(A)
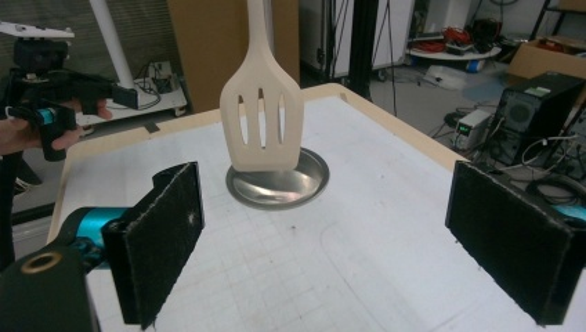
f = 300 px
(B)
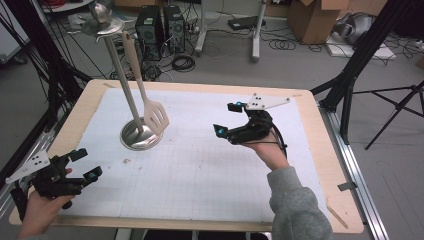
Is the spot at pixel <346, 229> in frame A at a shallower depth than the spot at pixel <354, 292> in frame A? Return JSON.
{"result": false}
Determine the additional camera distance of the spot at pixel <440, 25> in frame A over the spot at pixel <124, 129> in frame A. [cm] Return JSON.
{"result_cm": 87}
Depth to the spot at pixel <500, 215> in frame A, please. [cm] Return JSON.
{"result_cm": 7}
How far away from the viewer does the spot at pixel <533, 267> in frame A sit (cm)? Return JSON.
{"result_cm": 6}
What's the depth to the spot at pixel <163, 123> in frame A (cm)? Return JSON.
{"result_cm": 61}
